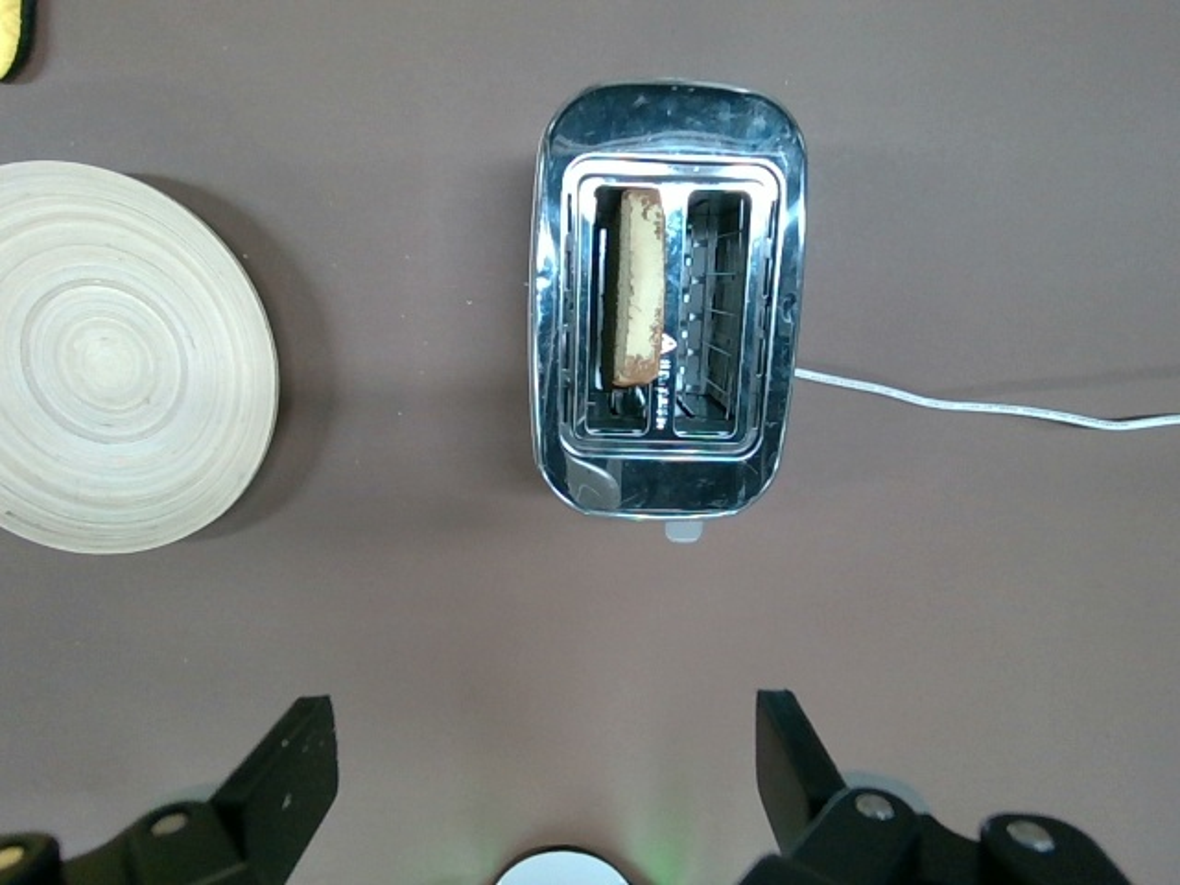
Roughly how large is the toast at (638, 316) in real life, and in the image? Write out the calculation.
True size ≈ 10.1 cm
Edge pixels: (635, 385), (645, 190)
Size in the image = √((645 − 635)² + (385 − 190)²) = 195 px
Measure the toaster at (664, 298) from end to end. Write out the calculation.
True size ≈ 24.7 cm
Edge pixels: (657, 518), (672, 81)
Size in the image = √((672 − 657)² + (518 − 81)²) = 437 px
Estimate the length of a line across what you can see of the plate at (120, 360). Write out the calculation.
True size ≈ 28.6 cm
Edge pixels: (141, 183), (141, 550)
Size in the image = 550 − 183 = 367 px
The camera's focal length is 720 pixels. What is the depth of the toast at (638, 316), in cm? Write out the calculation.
Distance from the camera = focal length × true size / size in the image = 720 × 10.1 / 195 = 37.3 cm
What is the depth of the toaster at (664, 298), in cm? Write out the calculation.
Distance from the camera = focal length × true size / size in the image = 720 × 24.7 / 437 = 40.7 cm
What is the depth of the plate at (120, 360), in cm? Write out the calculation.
Distance from the camera = focal length × true size / size in the image = 720 × 28.6 / 367 = 56.1 cm
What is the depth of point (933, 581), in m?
0.64
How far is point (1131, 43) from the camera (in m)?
0.54
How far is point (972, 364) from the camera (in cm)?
59.3
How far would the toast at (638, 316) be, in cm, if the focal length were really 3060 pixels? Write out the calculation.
Distance from the camera = focal length × true size / size in the image = 3060 × 10.1 / 195 = 158.5 cm
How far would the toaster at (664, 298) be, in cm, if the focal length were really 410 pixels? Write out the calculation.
Distance from the camera = focal length × true size / size in the image = 410 × 24.7 / 437 = 23.2 cm
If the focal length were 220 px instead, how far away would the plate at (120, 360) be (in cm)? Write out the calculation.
Distance from the camera = focal length × true size / size in the image = 220 × 28.6 / 367 = 17.1 cm
